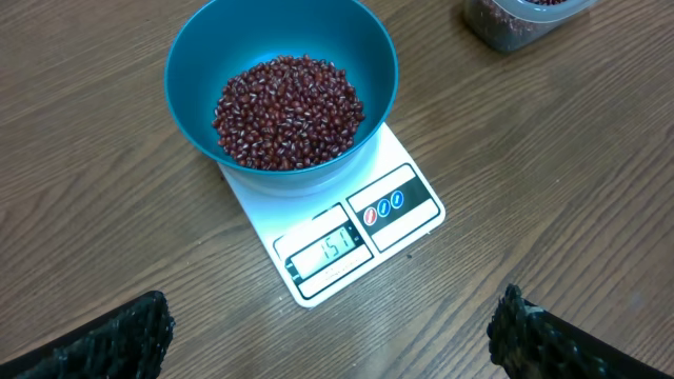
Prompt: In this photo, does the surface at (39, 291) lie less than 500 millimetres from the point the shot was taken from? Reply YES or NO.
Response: YES

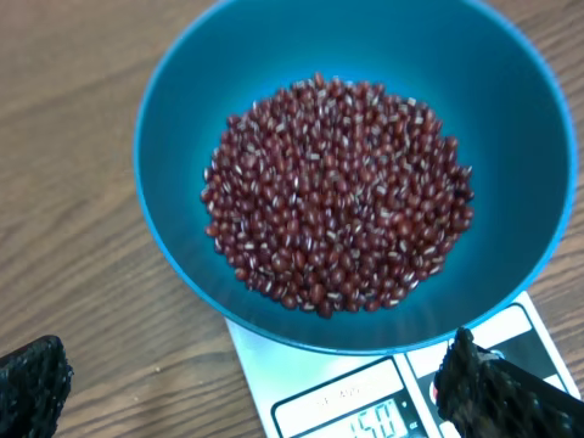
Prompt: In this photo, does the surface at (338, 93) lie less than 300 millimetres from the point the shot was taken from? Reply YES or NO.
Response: YES

